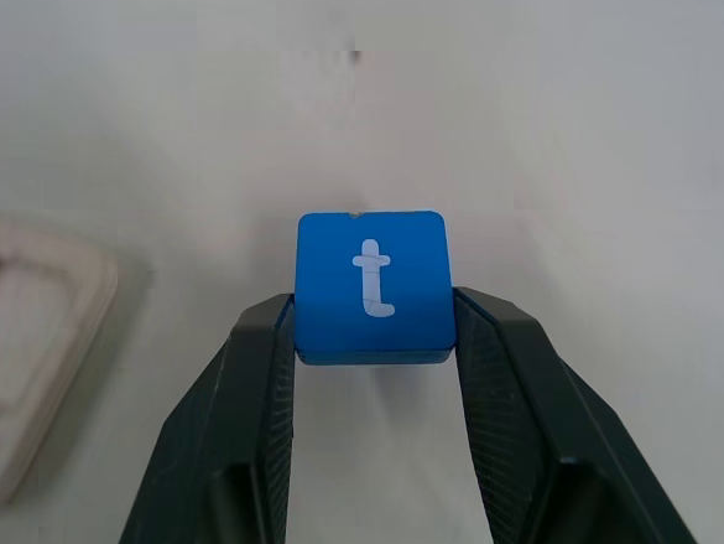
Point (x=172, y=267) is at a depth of 13.4 centimetres.
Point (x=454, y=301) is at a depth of 9.8 centimetres.
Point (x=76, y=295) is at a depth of 12.9 centimetres.
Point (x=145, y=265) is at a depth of 13.4 centimetres.
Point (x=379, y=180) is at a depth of 14.7 centimetres.
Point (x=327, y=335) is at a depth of 9.5 centimetres.
